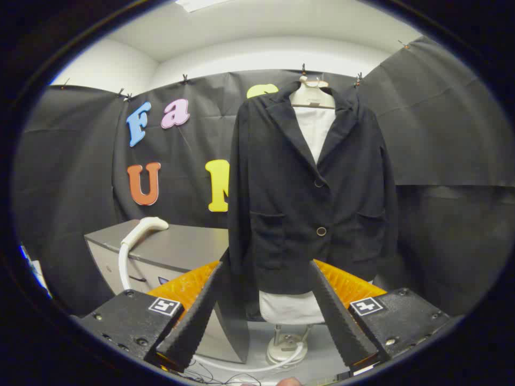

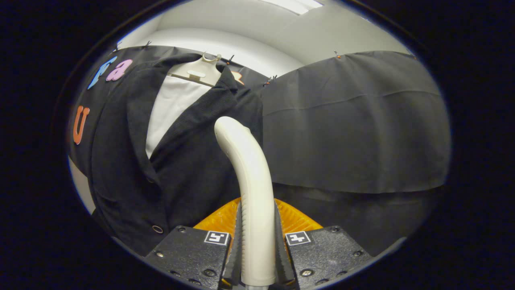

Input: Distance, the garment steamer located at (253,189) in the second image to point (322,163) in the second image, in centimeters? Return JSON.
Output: {"estimate_cm": 39.4}
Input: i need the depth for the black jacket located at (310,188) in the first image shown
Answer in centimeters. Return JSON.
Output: {"estimate_cm": 38.6}
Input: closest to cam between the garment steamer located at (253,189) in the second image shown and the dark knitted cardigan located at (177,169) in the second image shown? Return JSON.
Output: {"estimate": "garment steamer"}
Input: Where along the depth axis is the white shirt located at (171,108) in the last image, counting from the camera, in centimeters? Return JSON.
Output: {"estimate_cm": 20.2}
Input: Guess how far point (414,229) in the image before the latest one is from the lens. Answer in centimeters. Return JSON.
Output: {"estimate_cm": 47.5}
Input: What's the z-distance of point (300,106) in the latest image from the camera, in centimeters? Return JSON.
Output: {"estimate_cm": 57.6}
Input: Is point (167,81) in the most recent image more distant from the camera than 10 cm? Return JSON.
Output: {"estimate": true}
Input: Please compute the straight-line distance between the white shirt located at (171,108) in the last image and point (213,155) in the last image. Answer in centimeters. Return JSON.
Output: {"estimate_cm": 14.3}
